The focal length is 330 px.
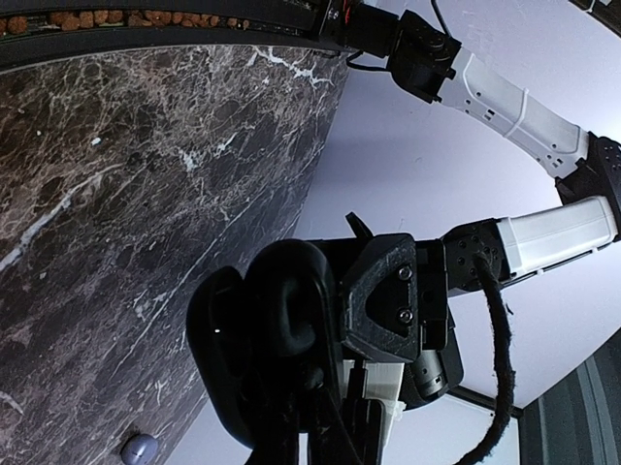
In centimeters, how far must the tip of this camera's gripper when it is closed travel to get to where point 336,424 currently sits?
2.6

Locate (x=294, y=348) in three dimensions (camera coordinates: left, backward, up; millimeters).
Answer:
(2, -86, -31)

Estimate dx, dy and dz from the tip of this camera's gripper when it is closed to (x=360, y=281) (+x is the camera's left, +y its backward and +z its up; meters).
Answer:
(-0.020, -0.020, 0.035)

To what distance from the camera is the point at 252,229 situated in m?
0.442

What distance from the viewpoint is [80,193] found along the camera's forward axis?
0.136 metres

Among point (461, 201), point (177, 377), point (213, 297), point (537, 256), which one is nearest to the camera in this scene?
point (213, 297)

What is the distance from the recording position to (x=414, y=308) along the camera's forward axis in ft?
0.508

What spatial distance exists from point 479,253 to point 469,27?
47.4 cm

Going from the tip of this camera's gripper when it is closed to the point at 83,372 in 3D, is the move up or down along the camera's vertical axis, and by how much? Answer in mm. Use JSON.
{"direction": "down", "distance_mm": 48}

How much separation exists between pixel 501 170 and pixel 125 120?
0.647 metres

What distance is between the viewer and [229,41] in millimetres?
190

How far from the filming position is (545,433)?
1.817 metres

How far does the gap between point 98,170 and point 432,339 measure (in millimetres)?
198

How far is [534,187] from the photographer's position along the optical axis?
0.555 m

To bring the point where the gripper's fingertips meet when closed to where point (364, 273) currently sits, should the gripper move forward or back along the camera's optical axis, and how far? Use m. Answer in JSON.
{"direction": "forward", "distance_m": 0.025}

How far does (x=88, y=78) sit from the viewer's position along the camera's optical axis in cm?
11.0

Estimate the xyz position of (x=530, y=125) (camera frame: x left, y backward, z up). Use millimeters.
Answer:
(-259, -301, 122)

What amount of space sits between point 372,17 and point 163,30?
29.5 cm

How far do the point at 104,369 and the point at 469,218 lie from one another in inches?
26.79

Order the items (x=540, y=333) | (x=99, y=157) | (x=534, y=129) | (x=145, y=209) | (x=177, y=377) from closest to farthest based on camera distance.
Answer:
(x=99, y=157)
(x=145, y=209)
(x=534, y=129)
(x=177, y=377)
(x=540, y=333)

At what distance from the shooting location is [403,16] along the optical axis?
0.318 metres

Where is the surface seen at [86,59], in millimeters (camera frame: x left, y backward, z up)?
(87, -103, 71)

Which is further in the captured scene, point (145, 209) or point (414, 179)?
point (414, 179)

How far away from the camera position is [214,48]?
181mm

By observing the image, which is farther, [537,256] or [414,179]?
[414,179]

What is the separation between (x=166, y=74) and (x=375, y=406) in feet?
0.695

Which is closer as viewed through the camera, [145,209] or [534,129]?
[145,209]
